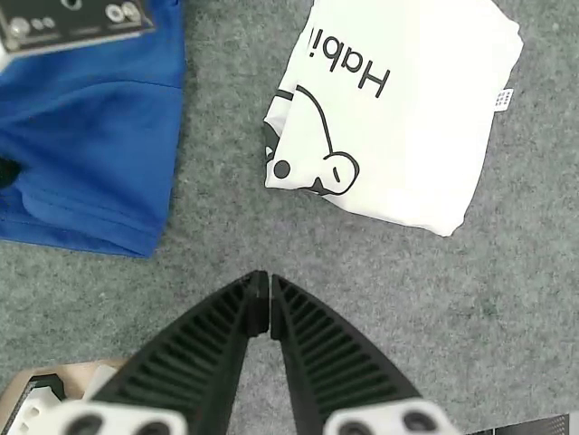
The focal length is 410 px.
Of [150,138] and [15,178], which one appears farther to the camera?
[150,138]

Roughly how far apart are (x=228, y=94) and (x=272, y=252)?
0.106m

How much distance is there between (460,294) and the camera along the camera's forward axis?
0.317 meters

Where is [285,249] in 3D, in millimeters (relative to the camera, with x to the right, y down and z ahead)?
(-9, 22, 278)

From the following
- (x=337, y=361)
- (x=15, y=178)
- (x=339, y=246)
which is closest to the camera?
(x=337, y=361)

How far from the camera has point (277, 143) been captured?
0.251 meters

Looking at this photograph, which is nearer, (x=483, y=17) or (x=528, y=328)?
(x=483, y=17)

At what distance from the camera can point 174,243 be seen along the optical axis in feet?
0.850

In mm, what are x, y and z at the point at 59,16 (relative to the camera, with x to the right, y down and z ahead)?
(-59, -50, 101)

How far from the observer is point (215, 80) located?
256mm

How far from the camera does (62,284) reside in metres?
0.246

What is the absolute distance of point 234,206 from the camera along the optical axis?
26.6cm

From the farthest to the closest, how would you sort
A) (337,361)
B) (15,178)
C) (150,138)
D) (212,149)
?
1. (212,149)
2. (150,138)
3. (15,178)
4. (337,361)

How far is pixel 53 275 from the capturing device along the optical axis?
244 mm

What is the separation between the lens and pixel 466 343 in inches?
12.70

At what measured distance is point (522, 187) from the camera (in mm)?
322

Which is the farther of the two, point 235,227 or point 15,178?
point 235,227

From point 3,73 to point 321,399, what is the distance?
23.8 centimetres

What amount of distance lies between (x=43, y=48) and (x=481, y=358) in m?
0.346

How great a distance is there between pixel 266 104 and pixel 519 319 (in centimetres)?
26.3

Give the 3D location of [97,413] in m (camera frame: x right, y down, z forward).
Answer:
(-0.036, 0.035, 0.072)

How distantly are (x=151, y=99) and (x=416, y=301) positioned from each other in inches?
9.02

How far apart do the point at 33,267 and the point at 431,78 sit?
27.2cm
